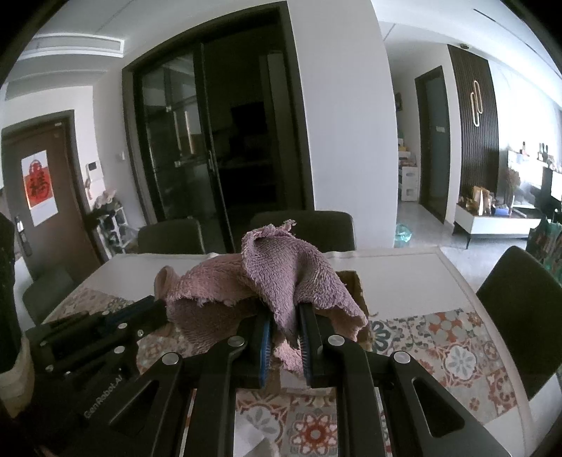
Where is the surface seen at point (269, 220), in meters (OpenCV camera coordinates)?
(-0.050, -0.072, 0.741)

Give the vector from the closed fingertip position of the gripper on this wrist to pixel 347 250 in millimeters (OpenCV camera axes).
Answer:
(204, -9, 551)

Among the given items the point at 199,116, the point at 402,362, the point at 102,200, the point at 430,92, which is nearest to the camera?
the point at 402,362

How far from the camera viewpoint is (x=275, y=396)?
11.34 inches

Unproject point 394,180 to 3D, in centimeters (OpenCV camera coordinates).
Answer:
(74.4, -41.6, 129.1)

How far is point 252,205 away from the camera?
171.5cm

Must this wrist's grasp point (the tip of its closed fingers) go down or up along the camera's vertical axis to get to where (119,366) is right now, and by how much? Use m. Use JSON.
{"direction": "down", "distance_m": 0.025}

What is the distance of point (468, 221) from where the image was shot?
1.657m

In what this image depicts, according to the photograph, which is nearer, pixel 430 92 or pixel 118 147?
pixel 118 147

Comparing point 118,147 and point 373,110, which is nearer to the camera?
point 373,110

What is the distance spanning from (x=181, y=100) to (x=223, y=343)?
1906mm

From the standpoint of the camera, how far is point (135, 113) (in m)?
1.371

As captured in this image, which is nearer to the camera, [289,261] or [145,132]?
[289,261]

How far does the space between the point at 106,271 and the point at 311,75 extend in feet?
5.135

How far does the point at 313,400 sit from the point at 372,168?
1357 millimetres

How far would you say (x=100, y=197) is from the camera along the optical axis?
63.54 inches

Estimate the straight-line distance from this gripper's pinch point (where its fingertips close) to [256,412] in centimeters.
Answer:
27.2

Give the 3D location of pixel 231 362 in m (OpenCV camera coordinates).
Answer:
(-0.019, 0.043, 0.067)

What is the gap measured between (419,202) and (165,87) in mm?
3799

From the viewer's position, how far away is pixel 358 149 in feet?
4.080

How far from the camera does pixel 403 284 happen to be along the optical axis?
488 millimetres

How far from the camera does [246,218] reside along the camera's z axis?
1.766 meters

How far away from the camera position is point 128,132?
4.550ft

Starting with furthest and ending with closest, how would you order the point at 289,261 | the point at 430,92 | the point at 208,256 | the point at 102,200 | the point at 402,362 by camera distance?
the point at 430,92 → the point at 102,200 → the point at 208,256 → the point at 289,261 → the point at 402,362

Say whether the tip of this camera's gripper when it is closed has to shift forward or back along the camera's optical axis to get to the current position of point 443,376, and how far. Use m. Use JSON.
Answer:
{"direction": "forward", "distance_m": 0.115}

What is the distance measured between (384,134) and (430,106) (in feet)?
6.997

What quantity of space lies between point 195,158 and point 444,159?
115.22 inches
